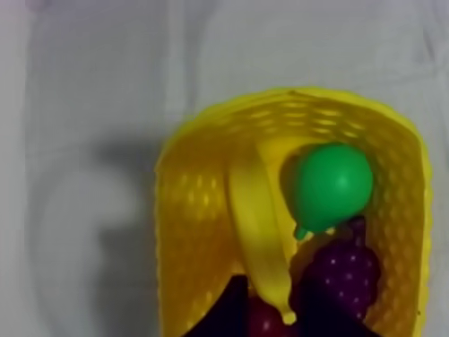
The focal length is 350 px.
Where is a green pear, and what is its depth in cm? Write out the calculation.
Location: (332, 184)
Opposite edges: (292, 194), (373, 180)
Size in pixels = sqrt((373 - 292)^2 + (194 - 180)^2) = 82 px
Physical size ≈ 7.0 cm
Distance from the camera = focal length * physical size / size in pixels = 350 * 7.0 / 82 = 29.9 cm
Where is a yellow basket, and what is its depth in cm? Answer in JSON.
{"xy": [180, 224], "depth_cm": 25.6}
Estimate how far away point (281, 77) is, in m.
0.342
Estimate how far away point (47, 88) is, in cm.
37.9
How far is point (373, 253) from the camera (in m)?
0.286
